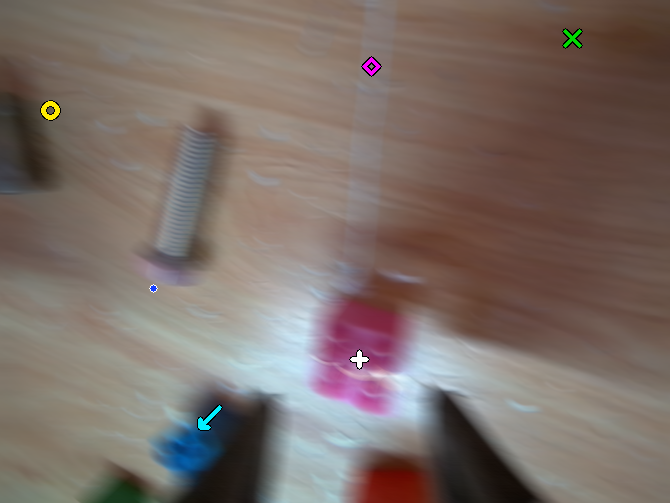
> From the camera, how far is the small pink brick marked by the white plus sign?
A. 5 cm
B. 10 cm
B
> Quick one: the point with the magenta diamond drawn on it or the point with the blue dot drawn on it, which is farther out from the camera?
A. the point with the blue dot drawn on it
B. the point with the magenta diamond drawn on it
A
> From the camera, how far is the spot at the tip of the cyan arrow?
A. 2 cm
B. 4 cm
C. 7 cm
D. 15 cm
D
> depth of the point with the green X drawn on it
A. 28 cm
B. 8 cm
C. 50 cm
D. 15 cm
B
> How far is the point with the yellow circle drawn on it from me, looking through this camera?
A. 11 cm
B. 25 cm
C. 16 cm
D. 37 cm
C
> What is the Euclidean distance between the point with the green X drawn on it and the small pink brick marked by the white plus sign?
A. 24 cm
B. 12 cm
B
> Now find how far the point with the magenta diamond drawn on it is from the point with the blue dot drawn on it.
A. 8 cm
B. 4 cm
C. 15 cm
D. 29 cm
C
